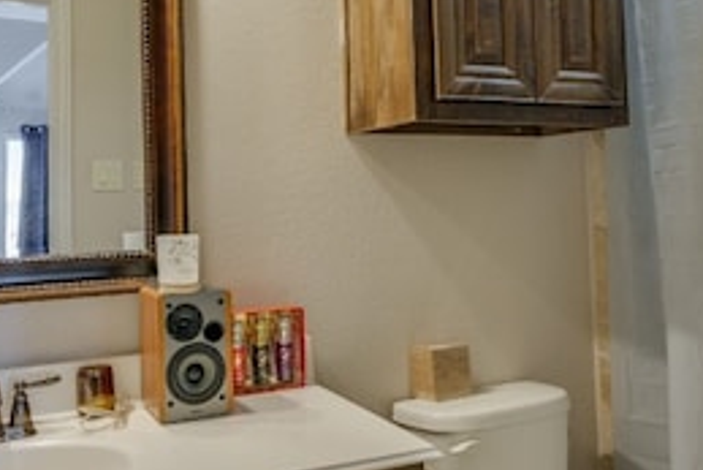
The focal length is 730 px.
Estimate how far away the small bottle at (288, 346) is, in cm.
152.1
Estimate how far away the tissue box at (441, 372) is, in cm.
170.7
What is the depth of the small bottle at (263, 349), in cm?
149.9
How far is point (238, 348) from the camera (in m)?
1.479
